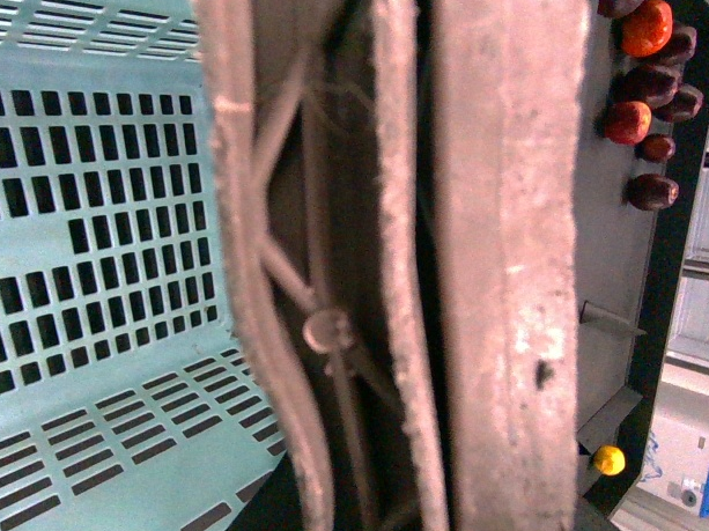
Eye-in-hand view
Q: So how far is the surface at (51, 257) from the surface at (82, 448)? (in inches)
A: 4.5in
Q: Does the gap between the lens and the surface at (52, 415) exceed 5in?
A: yes
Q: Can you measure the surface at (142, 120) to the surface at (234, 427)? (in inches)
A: 7.9in
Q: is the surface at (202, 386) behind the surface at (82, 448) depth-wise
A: yes
